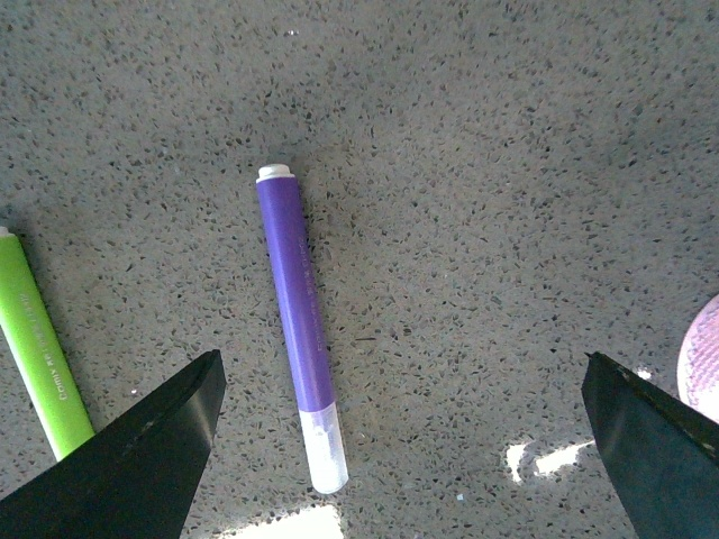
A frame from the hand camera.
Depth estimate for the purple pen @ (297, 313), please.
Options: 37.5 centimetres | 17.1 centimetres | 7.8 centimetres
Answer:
17.1 centimetres
